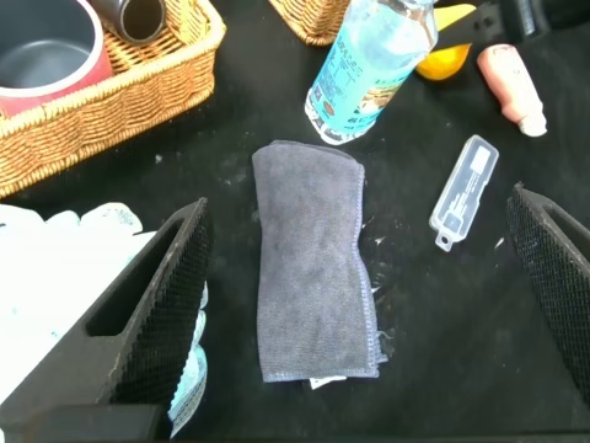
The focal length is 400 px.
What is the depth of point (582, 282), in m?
0.09
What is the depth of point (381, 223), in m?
0.36
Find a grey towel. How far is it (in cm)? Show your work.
Pixel: (310, 266)
Opposite edges: (311, 145), (322, 377)
Span in the image = √((322 - 311)² + (377 - 145)²) = 232 px
True span ≈ 17.4 cm
Distance = focal length · true span / span in the image = 400 · 17.4 / 232 = 30.0 cm
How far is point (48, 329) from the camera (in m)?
0.17
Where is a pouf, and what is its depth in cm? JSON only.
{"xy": [16, 246], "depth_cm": 18.9}
